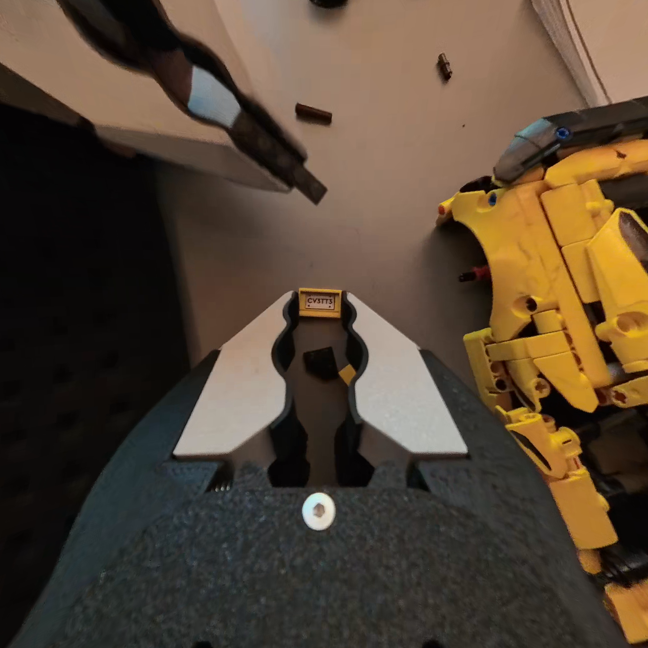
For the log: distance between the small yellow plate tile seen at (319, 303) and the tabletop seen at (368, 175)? 89 mm
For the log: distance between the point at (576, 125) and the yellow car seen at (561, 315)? 80 mm
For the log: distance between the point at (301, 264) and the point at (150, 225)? 86 mm
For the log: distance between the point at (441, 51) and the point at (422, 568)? 274 mm
